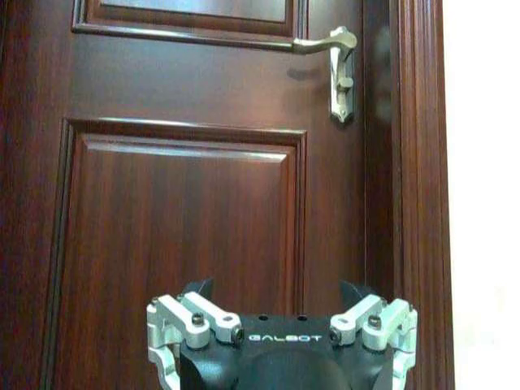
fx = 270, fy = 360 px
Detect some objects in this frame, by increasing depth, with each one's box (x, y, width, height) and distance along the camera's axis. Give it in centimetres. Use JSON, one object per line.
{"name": "metal door handle", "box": [291, 27, 67, 96], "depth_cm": 48.5}
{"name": "brown wooden door", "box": [2, 0, 364, 389], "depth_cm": 49.4}

